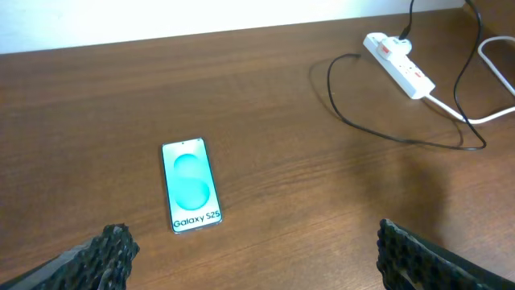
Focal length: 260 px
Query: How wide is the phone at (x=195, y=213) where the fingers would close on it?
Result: Approximately 6.9 cm
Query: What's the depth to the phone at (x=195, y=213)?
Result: Approximately 36.6 cm
